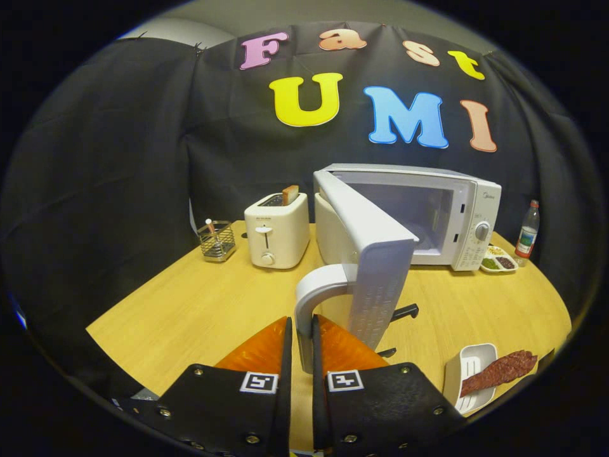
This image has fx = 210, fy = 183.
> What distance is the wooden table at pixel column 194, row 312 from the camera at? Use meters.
It's about 0.344 meters away.
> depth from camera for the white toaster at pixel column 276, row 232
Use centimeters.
I'd estimate 45.5 centimeters.
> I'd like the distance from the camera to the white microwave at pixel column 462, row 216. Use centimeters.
I'd say 34.2 centimeters.
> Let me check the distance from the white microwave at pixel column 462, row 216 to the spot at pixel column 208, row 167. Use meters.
0.998 meters
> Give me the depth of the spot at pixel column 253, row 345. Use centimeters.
About 9.5 centimeters.
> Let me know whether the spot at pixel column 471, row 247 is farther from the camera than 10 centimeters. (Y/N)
Y
